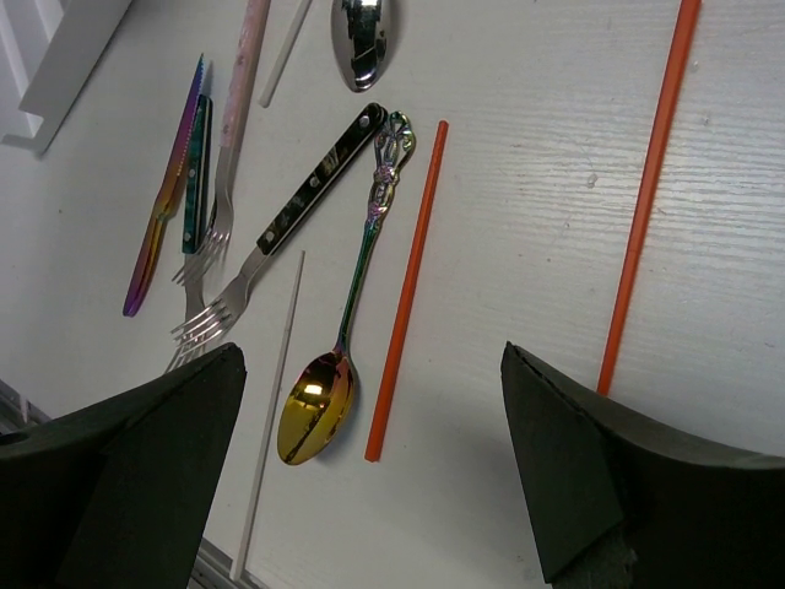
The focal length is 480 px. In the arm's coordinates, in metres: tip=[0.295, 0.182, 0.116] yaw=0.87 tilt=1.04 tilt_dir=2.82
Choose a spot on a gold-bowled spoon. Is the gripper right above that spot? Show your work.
Gold-bowled spoon: pixel (320, 399)
Where the gripper would land: (492, 344)
Gap right in the picture ~ -0.090 m
Gap up in the picture ~ -0.031 m
Picture right, in the arm's axes = (cos(yaw), sin(yaw)) = (cos(0.87), sin(0.87)) = (0.645, 0.764)
Picture up, in the arm's axes = (-sin(yaw), cos(yaw)) = (-0.764, 0.645)
Move = gap right * picture right + gap up * picture up = -0.090 * (0.645, 0.764) + (-0.031) * (-0.764, 0.645) = (-0.034, -0.089) m
New position = tip + move = (0.295, 0.182) + (-0.034, -0.089) = (0.261, 0.093) m
Distance to move = sqrt((-0.034)**2 + (-0.089)**2) = 0.095 m
Lined up (within 0.02 m)? 0.095 >= 0.02, so no
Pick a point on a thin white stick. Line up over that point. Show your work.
Thin white stick: pixel (238, 567)
Where the gripper would land: (492, 344)
Gap right in the picture ~ -0.187 m
Gap up in the picture ~ -0.160 m
Picture right, in the arm's axes = (cos(yaw), sin(yaw)) = (cos(0.87), sin(0.87)) = (0.645, 0.764)
Picture up, in the arm's axes = (-sin(yaw), cos(yaw)) = (-0.764, 0.645)
Move = gap right * picture right + gap up * picture up = -0.187 * (0.645, 0.764) + (-0.160) * (-0.764, 0.645) = (0.002, -0.246) m
New position = tip + move = (0.295, 0.182) + (0.002, -0.246) = (0.297, -0.064) m
Distance to move = sqrt(0.002**2 + (-0.246)**2) = 0.246 m
Lined up before moving (within 0.02 m)? 0.246 >= 0.02, so no
